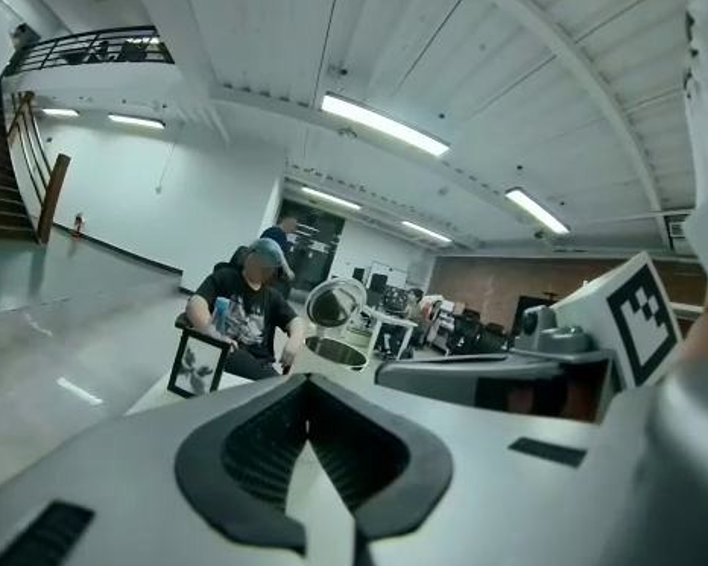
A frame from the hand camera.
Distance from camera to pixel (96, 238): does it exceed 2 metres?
Yes
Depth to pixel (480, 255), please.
The camera is separated from pixel (480, 255) by 5.06 metres.
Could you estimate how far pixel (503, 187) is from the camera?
Pixel (503, 187) is at a depth of 2.87 metres.
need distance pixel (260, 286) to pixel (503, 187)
distance from pixel (260, 286) to pixel (503, 187) is roughly 3.38 metres
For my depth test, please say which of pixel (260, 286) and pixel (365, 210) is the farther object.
Between pixel (260, 286) and pixel (365, 210), the one lying at greater depth is pixel (365, 210).
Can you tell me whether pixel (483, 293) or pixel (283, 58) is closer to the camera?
Of the two, pixel (483, 293) and pixel (283, 58), the one nearest the camera is pixel (283, 58).
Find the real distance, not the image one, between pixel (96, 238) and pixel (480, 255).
Straight-line distance, pixel (96, 238) to pixel (480, 255): 7.80 metres.
